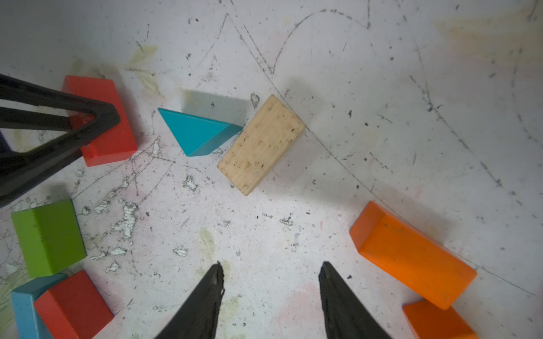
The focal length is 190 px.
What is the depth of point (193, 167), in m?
0.169
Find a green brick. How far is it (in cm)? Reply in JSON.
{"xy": [49, 237], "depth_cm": 17.8}
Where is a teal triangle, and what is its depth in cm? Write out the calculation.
Pixel: (196, 131)
Opposite edges: (192, 156), (201, 117)
Size in pixels = √((201 - 192)² + (156 - 117)²) = 40 px
True size ≈ 2.7 cm
Distance from the camera = focal length · true size / size in pixels = 190 · 2.7 / 40 = 12.8 cm
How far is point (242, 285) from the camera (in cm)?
17.2
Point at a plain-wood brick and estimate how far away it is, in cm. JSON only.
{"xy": [262, 143], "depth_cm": 12.5}
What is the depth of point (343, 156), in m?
0.145
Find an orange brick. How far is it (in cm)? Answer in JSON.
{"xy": [411, 252], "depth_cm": 11.5}
